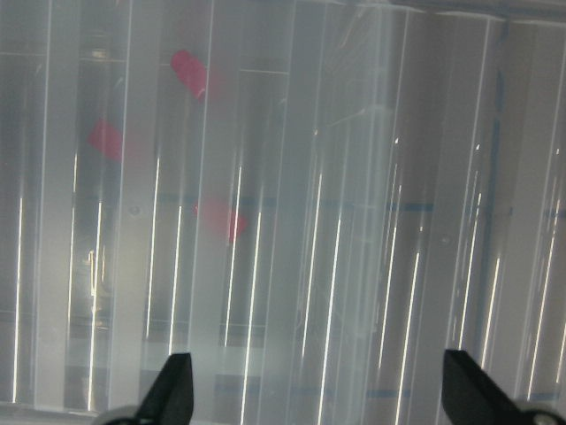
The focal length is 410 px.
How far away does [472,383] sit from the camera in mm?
123

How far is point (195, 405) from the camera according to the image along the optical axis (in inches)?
19.27

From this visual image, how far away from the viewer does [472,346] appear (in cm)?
51.1

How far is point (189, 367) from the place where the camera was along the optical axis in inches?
5.78
